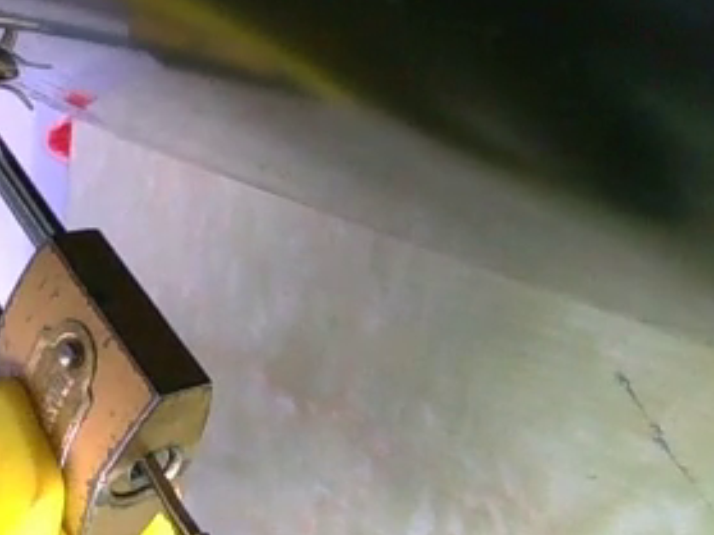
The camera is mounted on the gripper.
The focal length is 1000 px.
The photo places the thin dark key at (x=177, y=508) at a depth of 12cm.
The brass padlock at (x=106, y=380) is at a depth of 11cm.
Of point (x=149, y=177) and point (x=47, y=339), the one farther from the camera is point (x=149, y=177).
